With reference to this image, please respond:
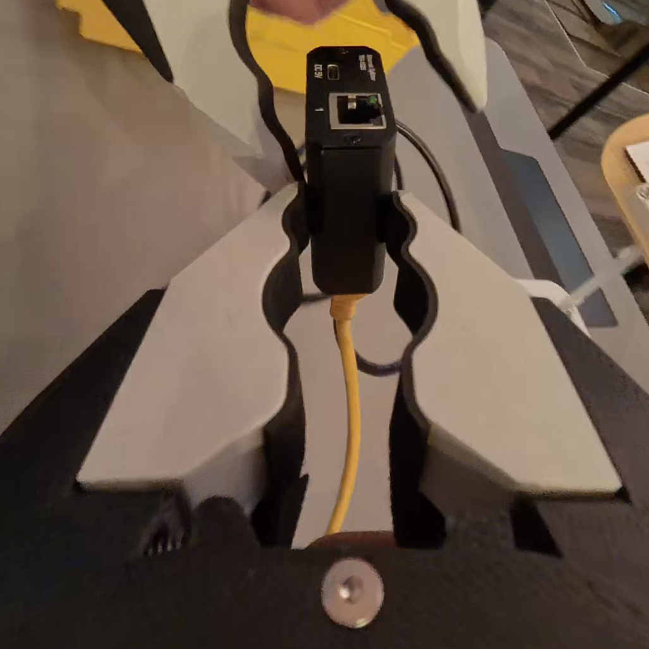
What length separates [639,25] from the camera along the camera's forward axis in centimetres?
330.8

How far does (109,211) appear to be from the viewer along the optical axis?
13.67 inches

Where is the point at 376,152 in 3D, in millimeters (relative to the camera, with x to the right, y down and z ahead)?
(12, -40, 110)

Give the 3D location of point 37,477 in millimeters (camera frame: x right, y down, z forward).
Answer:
(-35, 18, 69)

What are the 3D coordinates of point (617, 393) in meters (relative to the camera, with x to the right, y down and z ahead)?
(0.043, 0.009, 0.076)

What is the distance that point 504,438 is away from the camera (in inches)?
2.81

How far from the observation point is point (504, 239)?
554 millimetres

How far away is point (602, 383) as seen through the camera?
3.04 inches

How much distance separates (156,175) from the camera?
14.80 inches

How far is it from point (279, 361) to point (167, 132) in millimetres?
373

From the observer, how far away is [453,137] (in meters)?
0.593

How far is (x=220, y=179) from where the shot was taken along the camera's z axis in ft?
1.318

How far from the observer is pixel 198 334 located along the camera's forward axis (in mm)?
87
